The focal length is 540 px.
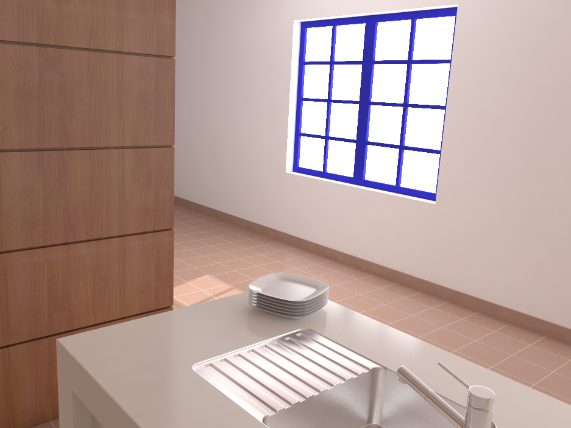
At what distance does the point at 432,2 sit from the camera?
3941mm

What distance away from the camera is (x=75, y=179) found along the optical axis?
2.25m

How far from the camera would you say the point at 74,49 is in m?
2.16

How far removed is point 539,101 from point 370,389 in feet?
9.01

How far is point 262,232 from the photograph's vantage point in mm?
5703

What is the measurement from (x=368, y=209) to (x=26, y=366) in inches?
119

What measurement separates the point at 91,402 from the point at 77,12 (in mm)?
1546

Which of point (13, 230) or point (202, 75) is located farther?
point (202, 75)

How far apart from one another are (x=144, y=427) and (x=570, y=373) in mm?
2795

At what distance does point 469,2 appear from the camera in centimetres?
373

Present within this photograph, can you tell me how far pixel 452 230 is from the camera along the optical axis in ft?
13.2

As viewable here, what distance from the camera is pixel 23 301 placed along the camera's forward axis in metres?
2.21

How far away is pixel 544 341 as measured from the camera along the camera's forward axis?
11.4 feet

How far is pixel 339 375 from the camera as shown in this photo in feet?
4.37

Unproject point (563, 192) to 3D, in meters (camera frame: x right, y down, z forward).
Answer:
(1.74, -0.13, 3.40)

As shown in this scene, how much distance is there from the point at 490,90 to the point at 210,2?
11.7 ft

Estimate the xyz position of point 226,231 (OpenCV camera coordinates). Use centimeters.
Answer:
(-63, 18, 579)

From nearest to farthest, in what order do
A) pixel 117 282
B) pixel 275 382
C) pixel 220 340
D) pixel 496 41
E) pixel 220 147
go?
pixel 275 382 → pixel 220 340 → pixel 117 282 → pixel 496 41 → pixel 220 147

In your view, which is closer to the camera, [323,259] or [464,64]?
[464,64]

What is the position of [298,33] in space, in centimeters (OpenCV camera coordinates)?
(12, -171, 510)

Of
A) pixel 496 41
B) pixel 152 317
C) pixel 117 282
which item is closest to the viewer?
pixel 152 317

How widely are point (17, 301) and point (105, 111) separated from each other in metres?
0.86

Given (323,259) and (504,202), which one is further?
(323,259)
